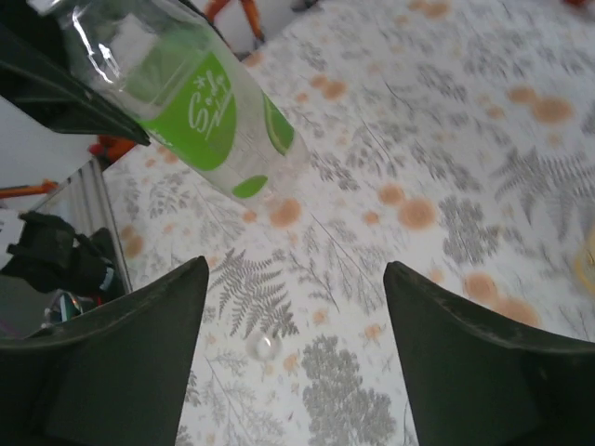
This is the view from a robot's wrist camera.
What is the direct line distance between the surface at (73, 286) and the surface at (491, 280) in mm?
Answer: Around 543 millimetres.
Has the surface at (491, 280) got more than 600 millimetres of space between it and the camera?
Answer: no
Work out how far the surface at (341, 300) is from the camera's viewpoint. In mm, please.
Answer: Depth: 410 millimetres.
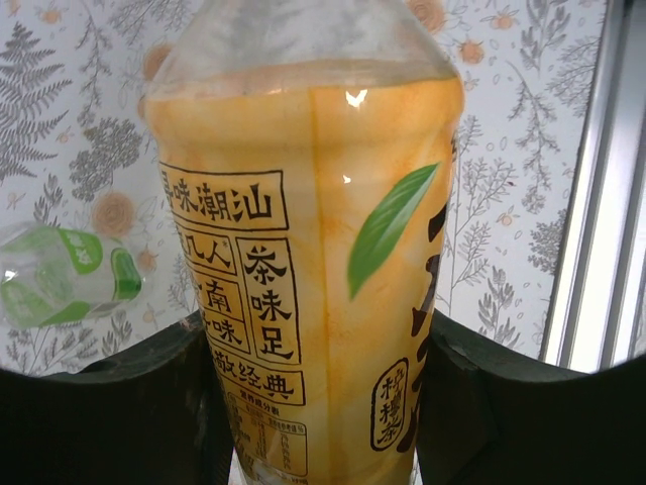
What is the direct line distance between the surface at (637, 212) and the surface at (502, 299) in mm?
Answer: Around 127 millimetres.
Has the surface at (442, 33) got more than 700 millimetres of space between it and the camera?
Answer: no
Work out how far the surface at (612, 185) is from the camera's viewpoint. In mm, please.
Answer: Depth: 314 millimetres.
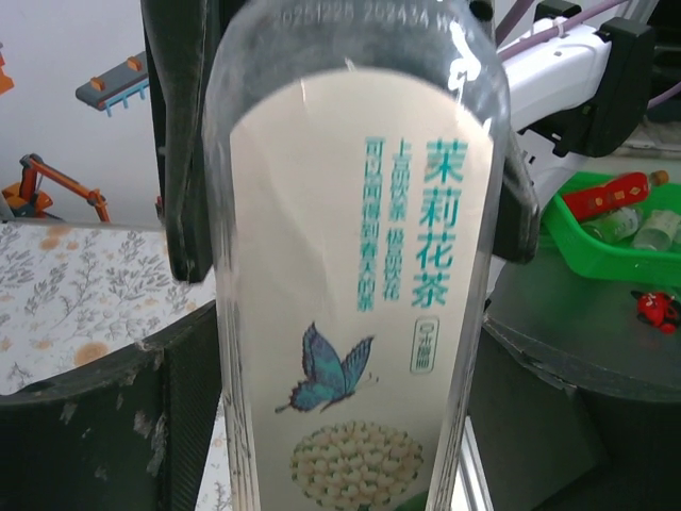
What is the direct line distance between the surface at (94, 408) and the surface at (269, 66) in mm?
Answer: Around 64 millimetres.
Has the surface at (64, 20) got more than 1100 millimetres of space between it and the camera?
Answer: no
Work out how far the surface at (94, 408) is from the camera's viewpoint. In mm, please.
Answer: Depth: 70 millimetres.
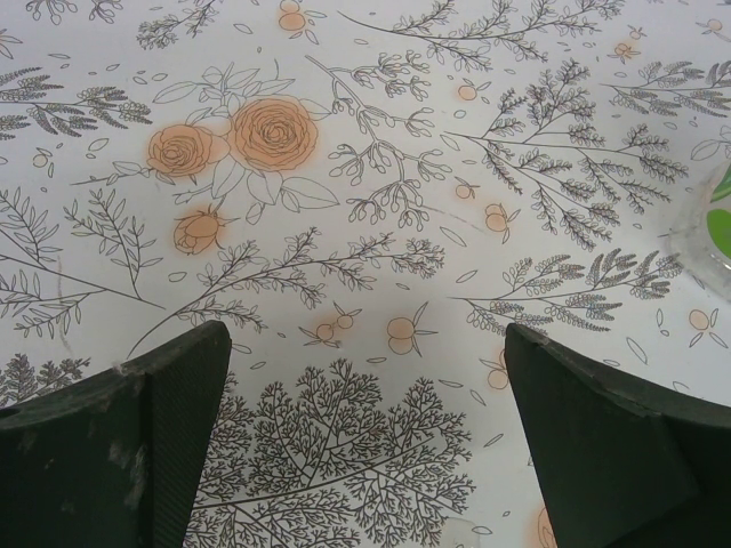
What is the direct line distance between the surface at (549, 188) and the surface at (390, 175) in mm?
Answer: Around 76 millimetres.
Has the surface at (390, 175) got more than 90 millimetres of space between it and the camera?
Answer: yes
Work out how far the surface at (679, 179) is from the camera's viewpoint. In mm, please.
Answer: Depth: 218 millimetres.
